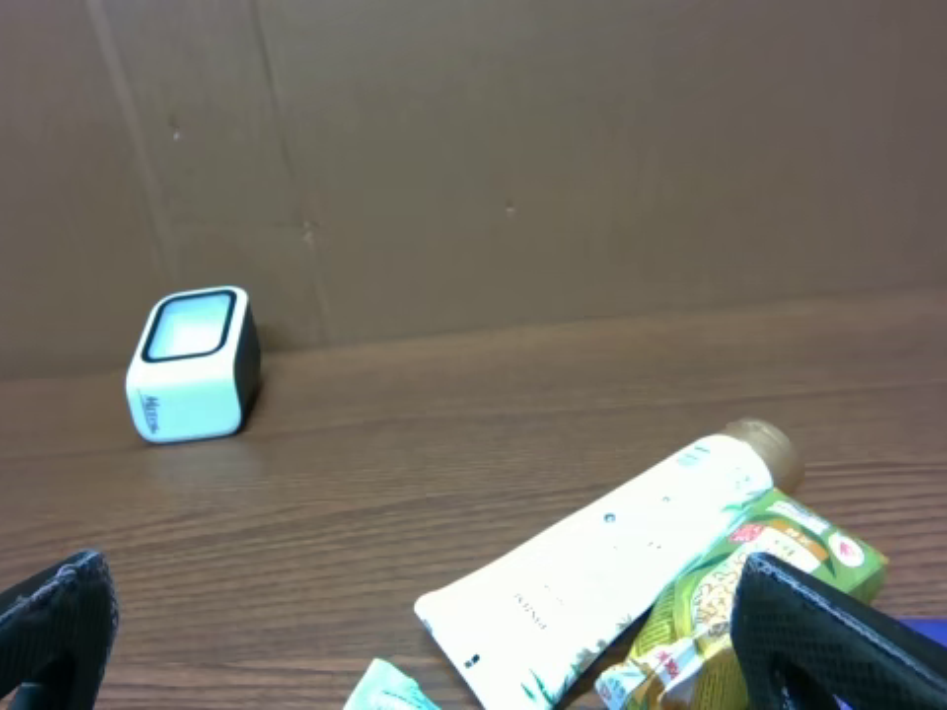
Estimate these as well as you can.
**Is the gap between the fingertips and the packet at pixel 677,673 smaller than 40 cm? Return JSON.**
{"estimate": true}

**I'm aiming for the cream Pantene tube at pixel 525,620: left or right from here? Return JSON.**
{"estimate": "right"}

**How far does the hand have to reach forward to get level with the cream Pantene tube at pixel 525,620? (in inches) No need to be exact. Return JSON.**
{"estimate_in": 5}

